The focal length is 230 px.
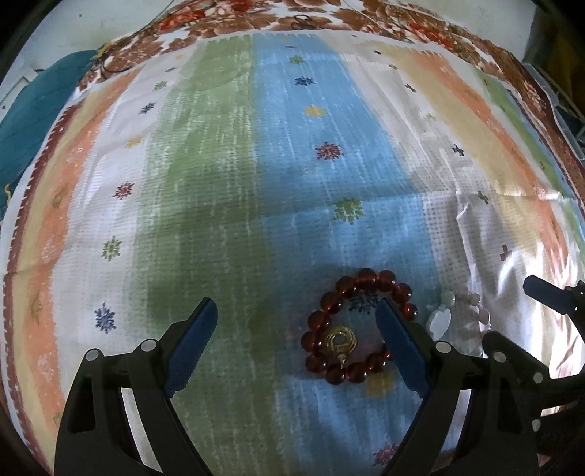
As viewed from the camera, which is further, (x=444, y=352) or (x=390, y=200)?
(x=390, y=200)

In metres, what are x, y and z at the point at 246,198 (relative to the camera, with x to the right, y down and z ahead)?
(-0.035, -0.031, 0.153)

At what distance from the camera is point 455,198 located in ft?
0.496

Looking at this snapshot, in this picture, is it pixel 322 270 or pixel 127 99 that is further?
pixel 127 99

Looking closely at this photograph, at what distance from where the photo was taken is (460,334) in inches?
4.61

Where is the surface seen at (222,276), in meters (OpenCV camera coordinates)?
(-0.047, 0.021, 0.135)

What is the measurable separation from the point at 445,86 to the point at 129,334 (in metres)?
0.494

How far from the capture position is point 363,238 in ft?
0.466

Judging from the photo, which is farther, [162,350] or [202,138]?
[202,138]

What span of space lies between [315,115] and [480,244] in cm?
18.3

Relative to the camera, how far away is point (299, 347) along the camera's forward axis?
12.1 cm

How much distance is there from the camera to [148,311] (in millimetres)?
122

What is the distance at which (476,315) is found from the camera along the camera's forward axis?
0.393 ft

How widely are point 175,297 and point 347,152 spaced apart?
0.544 feet

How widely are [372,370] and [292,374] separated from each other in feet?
0.154

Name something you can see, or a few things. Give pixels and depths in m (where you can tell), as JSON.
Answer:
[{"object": "teal cloth", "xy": [26, 109]}, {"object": "dark red bead bracelet", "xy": [328, 312]}, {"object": "gold ring", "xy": [340, 340]}, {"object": "striped cloth", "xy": [219, 182], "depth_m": 0.158}]

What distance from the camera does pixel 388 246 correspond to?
0.461 feet

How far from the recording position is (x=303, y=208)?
0.150 metres
